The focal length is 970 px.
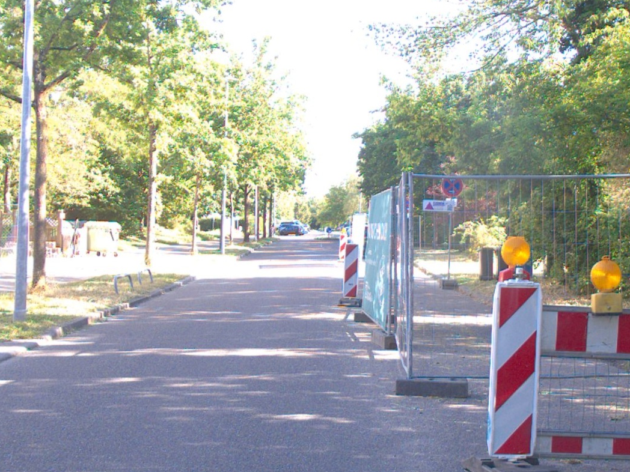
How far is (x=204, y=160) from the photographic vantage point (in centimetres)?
4309

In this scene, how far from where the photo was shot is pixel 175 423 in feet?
25.4

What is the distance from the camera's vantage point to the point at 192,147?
4378 cm

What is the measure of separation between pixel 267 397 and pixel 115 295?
12.1 m

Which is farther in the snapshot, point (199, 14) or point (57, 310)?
point (199, 14)

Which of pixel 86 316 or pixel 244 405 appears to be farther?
pixel 86 316

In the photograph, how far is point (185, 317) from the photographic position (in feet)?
55.8

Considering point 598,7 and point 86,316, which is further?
point 598,7

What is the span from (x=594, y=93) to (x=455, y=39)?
7770mm

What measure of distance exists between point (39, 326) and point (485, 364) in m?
6.83

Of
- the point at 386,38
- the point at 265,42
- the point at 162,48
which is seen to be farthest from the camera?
the point at 265,42

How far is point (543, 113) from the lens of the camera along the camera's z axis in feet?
48.7

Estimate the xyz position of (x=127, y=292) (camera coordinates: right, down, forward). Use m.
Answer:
(-4.09, 1.17, 21.42)

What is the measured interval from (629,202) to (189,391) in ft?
28.2

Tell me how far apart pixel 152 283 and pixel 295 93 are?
53332 millimetres

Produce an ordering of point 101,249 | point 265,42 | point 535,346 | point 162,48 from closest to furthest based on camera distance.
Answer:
1. point 535,346
2. point 162,48
3. point 101,249
4. point 265,42

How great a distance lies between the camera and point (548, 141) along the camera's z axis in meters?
15.3

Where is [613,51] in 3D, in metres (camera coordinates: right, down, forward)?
(5.26, -3.11, 16.89)

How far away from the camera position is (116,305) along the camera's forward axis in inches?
730

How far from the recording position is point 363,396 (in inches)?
349

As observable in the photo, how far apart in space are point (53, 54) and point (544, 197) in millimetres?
11912

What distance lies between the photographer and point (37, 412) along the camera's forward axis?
27.6 ft

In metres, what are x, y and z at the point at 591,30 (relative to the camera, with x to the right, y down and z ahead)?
(5.48, -3.89, 19.03)
